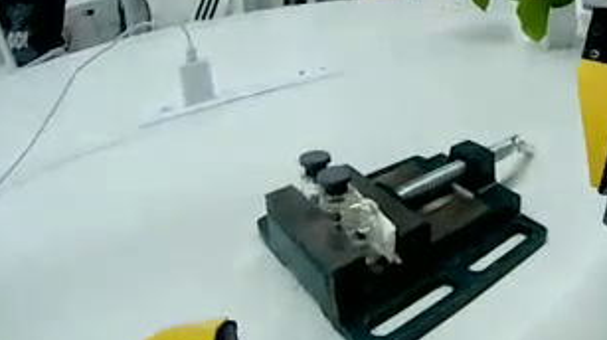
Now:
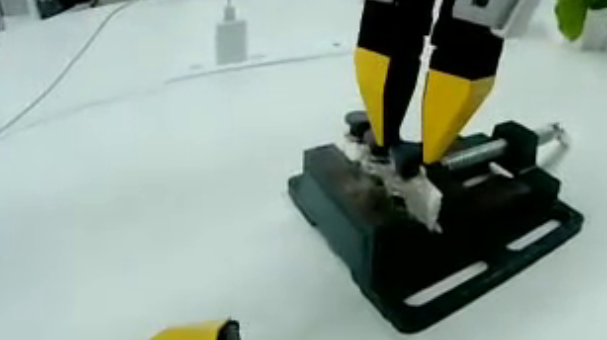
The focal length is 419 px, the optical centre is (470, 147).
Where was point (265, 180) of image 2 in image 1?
[235, 223]
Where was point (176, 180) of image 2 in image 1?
[153, 230]
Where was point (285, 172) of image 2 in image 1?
[254, 214]
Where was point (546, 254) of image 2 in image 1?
[511, 270]
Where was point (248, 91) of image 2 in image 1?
[216, 131]
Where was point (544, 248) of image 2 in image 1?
[508, 264]
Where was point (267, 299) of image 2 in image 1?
out of view
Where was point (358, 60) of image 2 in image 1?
moved
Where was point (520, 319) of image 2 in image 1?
[487, 339]
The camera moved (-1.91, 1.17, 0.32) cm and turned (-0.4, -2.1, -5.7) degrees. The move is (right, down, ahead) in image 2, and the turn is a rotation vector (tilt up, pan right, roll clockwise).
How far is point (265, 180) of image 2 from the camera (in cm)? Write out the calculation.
Same point in image 1: (235, 223)
Lens distortion: too large to triangulate
Estimated depth ≈ 25.8 cm
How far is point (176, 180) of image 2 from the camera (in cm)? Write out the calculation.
Same point in image 1: (153, 230)
Lens distortion: too large to triangulate
Estimated depth ≈ 23.6 cm
